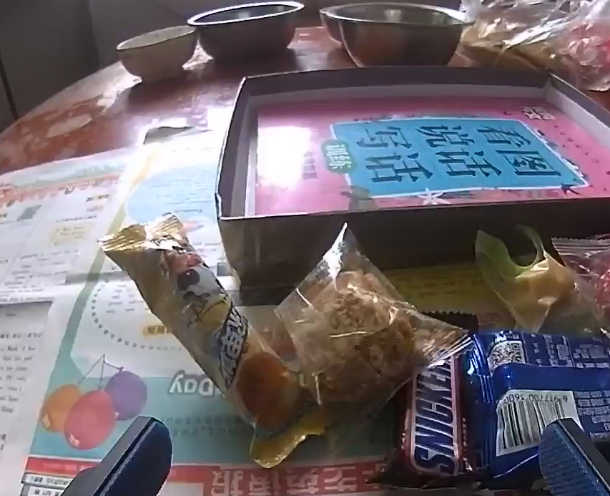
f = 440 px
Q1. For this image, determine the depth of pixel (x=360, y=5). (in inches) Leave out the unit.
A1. 20.2

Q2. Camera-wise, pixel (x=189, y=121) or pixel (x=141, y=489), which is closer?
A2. pixel (x=141, y=489)

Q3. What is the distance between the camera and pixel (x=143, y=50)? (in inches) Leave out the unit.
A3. 19.6

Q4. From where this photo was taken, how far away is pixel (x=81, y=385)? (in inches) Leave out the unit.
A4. 7.0

